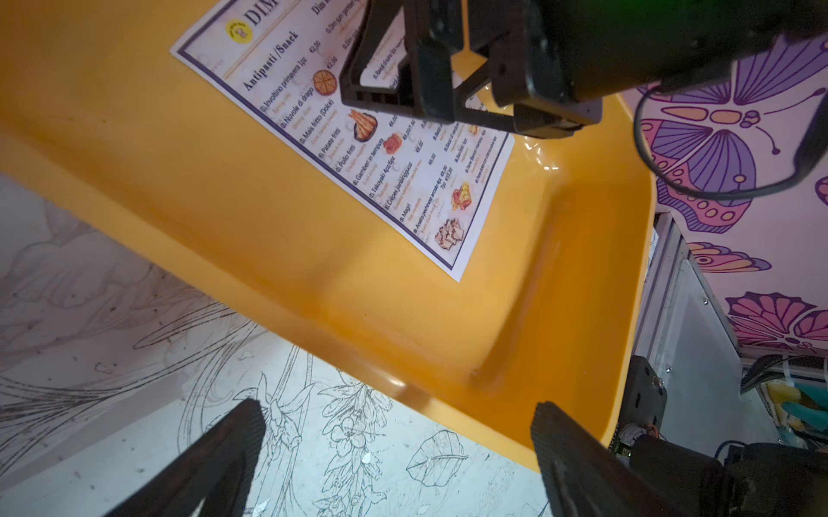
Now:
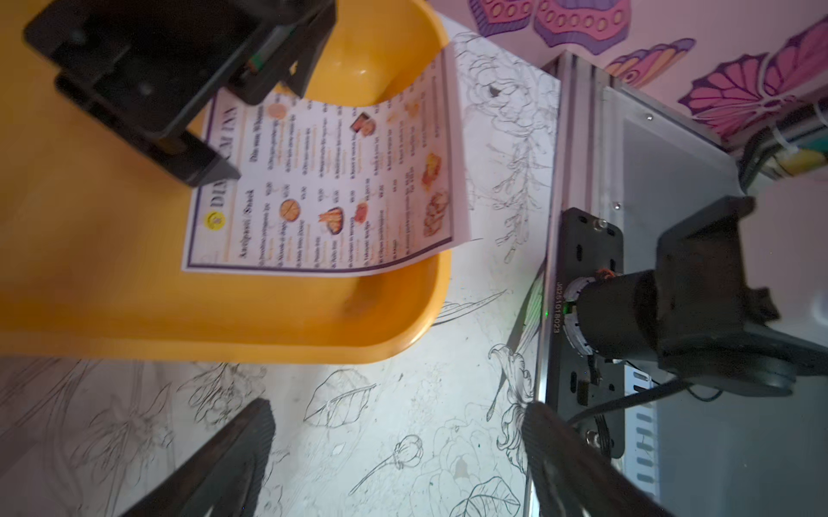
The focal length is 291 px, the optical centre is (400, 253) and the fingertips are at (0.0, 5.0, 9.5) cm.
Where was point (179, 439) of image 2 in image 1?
[304, 446]
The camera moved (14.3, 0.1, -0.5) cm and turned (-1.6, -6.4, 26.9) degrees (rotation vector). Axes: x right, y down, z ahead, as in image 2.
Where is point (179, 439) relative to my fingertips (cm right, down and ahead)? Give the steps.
In image 1: (304, 446)
Lens distortion: small
Corrected for the turn = (304, 446) rotated by (1.6, 6.4, -26.9) degrees = (431, 447)
Disparity in x = 431 - 179 = 252 px
Pixels from centre = 431 - 400 = 31 px
Depth = (focal length * move right - pixels from centre * move ahead) / disparity = (291 * 14.3 - 31 * (-0.5)) / 252 = (4161.3 - (-15.5)) / 252 = 4176.8 / 252 = 16.6 cm
Right of the camera ≈ -12.6 cm
Down from the camera ≈ 10.0 cm
From the fingertips = (right, down, depth) - fingertips = (-12.6, 10.0, 16.6) - (0.0, 5.0, 9.5) = (-12.6, 5.0, 7.1) cm
Would closing now pinch that exact spot? no
